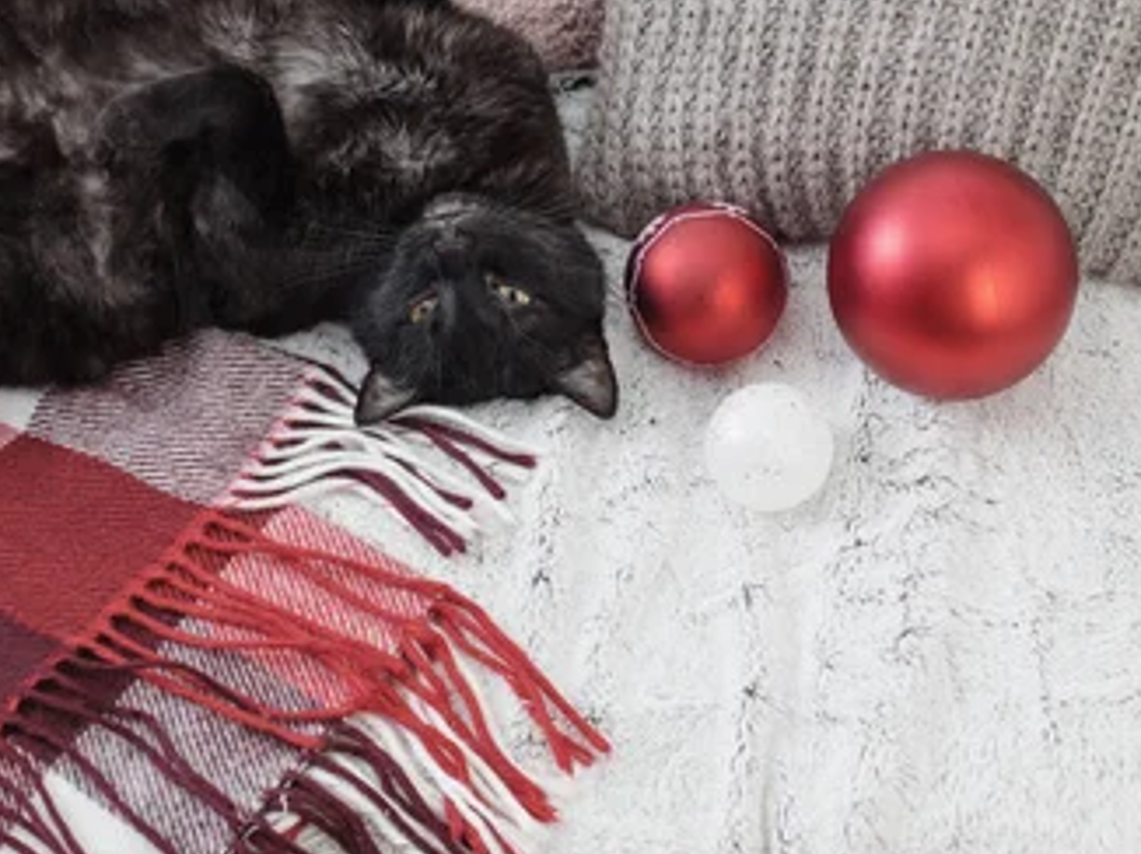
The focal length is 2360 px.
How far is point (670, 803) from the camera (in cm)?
89.0
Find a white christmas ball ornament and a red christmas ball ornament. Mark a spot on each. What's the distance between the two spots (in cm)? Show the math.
White christmas ball ornament: at (768, 449), depth ~ 94.7 cm
Red christmas ball ornament: at (953, 274), depth ~ 93.6 cm
Difference in the image plane ~ 10.1 cm
Depth difference = 94.7 - 93.6 = 1.1 cm
Total distance = sqrt(difference in the image plane**2 + depth difference**2) = sqrt(10.1**2 + 1.1**2) = 10.2 cm
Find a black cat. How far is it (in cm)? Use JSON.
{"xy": [113, 190], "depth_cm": 105.4}
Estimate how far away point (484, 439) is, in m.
0.99
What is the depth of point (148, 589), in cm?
93.0
